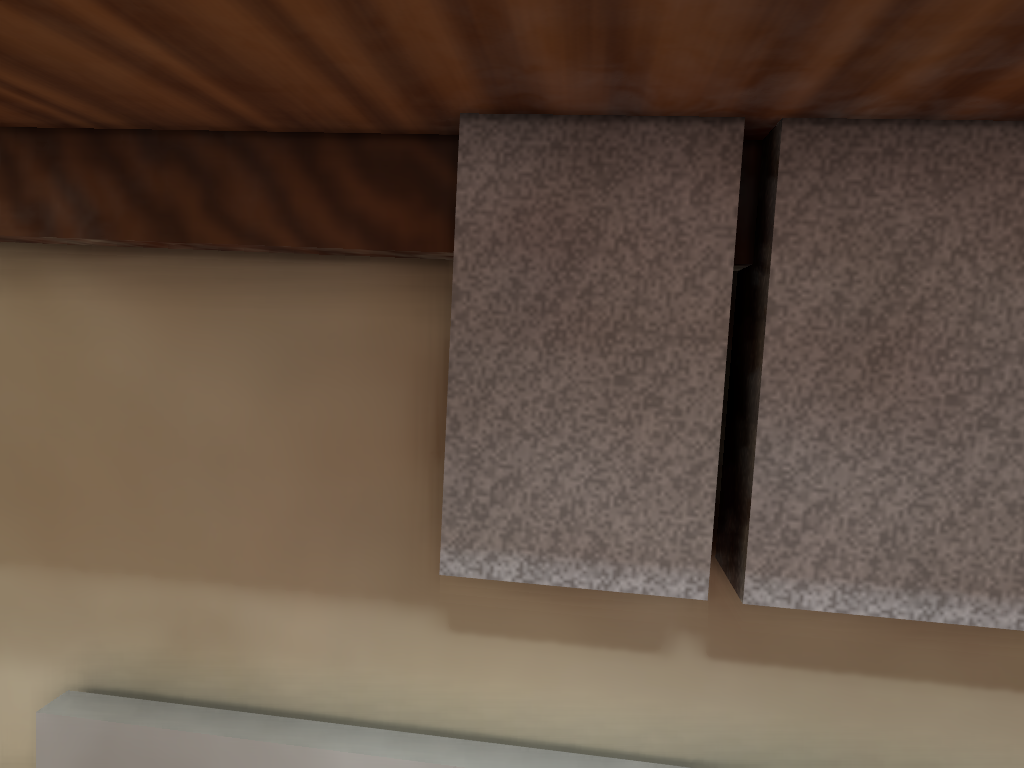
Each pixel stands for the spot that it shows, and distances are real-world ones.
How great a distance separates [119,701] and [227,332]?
0.981ft

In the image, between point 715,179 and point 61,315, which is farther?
point 61,315

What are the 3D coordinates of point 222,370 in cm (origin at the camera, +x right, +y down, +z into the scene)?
(-21.9, -1.0, 48.4)

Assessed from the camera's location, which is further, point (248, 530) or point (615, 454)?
point (248, 530)

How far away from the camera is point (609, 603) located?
46.2 cm

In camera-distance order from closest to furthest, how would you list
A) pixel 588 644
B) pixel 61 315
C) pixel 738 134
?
pixel 738 134 < pixel 588 644 < pixel 61 315

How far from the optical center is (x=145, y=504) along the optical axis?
0.499 meters

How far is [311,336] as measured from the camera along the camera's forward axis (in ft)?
1.555

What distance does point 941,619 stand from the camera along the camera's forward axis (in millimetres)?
359

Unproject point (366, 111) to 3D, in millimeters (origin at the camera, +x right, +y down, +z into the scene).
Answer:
(-86, -160, 376)

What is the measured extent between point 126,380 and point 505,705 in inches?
14.96

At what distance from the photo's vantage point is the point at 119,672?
51.2 cm

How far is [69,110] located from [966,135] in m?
0.527

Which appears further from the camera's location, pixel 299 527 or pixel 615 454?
pixel 299 527

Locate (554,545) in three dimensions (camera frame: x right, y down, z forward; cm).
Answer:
(2.5, 9.6, 38.2)

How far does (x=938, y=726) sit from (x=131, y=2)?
24.51 inches

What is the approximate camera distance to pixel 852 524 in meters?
0.361

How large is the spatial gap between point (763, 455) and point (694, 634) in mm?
166

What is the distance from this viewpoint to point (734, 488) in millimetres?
408

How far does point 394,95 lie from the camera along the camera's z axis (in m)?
0.348

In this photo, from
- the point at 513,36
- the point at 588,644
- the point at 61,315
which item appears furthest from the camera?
the point at 61,315

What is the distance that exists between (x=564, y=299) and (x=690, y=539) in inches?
6.21

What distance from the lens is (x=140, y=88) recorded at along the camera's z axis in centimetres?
35.8
